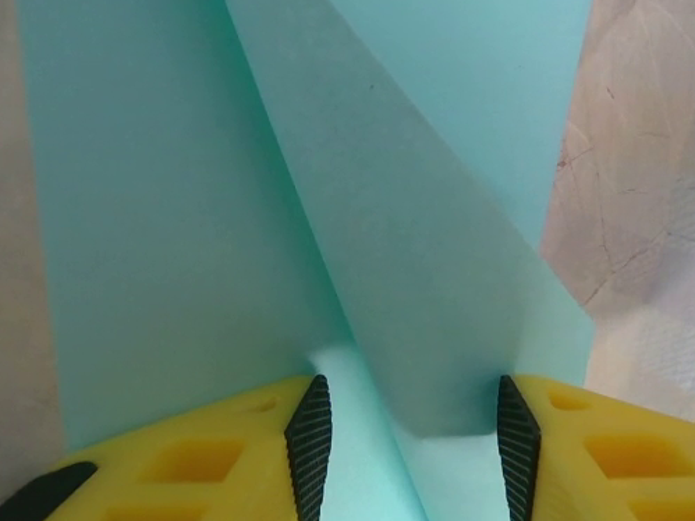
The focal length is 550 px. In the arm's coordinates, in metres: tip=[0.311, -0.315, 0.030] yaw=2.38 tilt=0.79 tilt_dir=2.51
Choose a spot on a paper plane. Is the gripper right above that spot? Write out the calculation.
Paper plane: pixel (387, 208)
Spot straight below the gripper: (409, 401)
Error right in the image ≈ -0.003 m
Error up in the image ≈ 0.037 m
Image right, in the arm's axes = (cos(yaw), sin(yaw)) = (cos(2.38), sin(2.38)) = (-0.724, 0.690)
Image up, in the arm's axes = (-sin(yaw), cos(yaw)) = (-0.690, -0.724)
Move = error right × image right + error up × image up = -0.003 × (-0.724, 0.690) + 0.037 × (-0.690, -0.724) = (-0.023, -0.029) m
Goal = tip + move = (0.311, -0.315) + (-0.023, -0.029) = (0.288, -0.344) m
Length of the move = √((-0.023)² + (-0.029)²) = 0.037 m
Lined up (within 0.02 m)? 0.037 ≥ 0.02, so no
